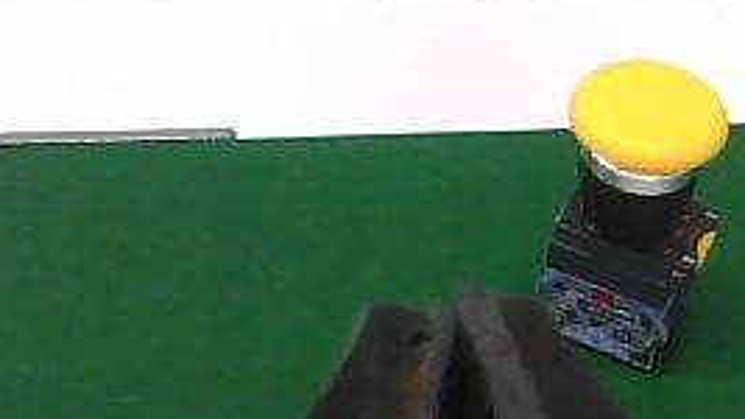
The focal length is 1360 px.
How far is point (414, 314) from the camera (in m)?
0.112
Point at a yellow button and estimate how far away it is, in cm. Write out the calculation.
Pixel: (648, 115)
Opposite edges: (570, 117), (726, 117)
Span in the image = 726 − 570 = 156 px
Actual span ≈ 3.6 cm
Depth = focal length × actual span ÷ span in the image = 1360 × 3.6 ÷ 156 = 31.4 cm
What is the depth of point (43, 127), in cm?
52.5
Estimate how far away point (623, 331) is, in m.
0.346
